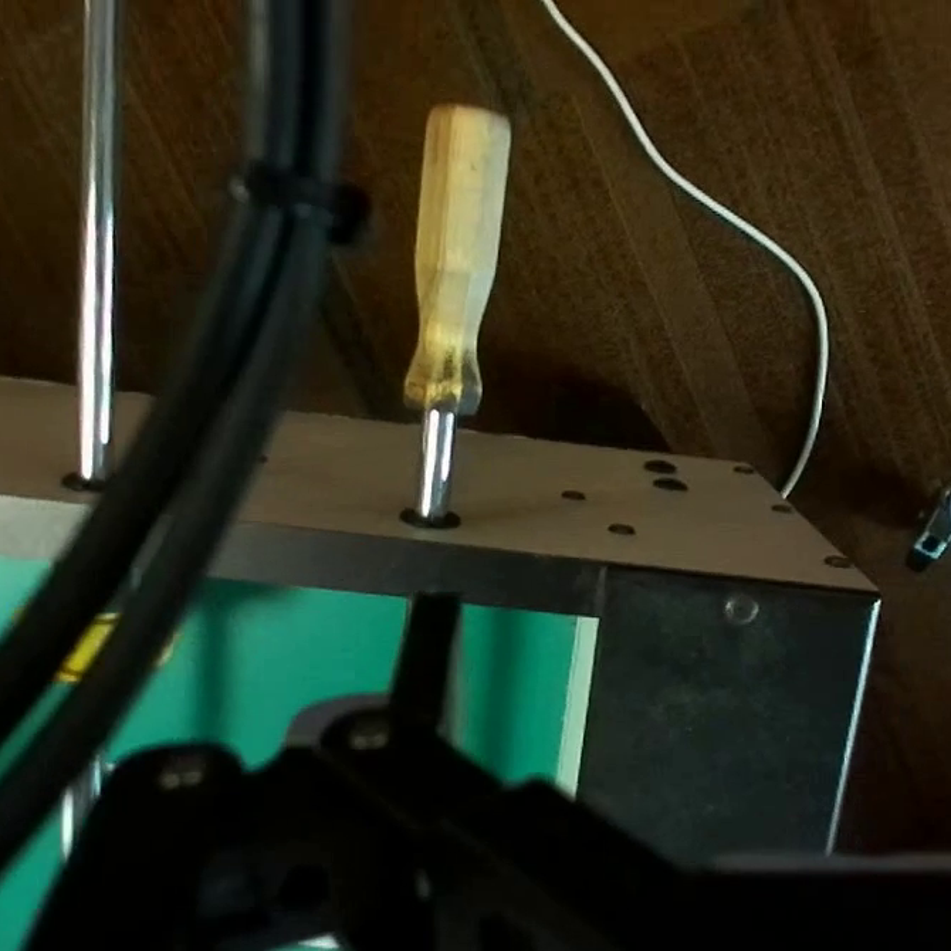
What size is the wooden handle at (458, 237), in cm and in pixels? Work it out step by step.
Physical size: about 12.2 cm
Edges: (442, 410), (470, 109)
Size in pixels = sqrt((470 - 442)^2 + (410 - 109)^2) = 302 px
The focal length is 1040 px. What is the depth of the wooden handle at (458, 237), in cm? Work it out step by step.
Distance = focal length * physical size / size in pixels = 1040 * 12.2 / 302 = 42.0 cm
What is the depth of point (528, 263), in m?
1.280
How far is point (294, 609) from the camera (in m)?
0.505
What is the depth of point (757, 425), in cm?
133.9
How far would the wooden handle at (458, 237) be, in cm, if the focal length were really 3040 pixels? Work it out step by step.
Distance = focal length * physical size / size in pixels = 3040 * 12.2 / 302 = 122.8 cm
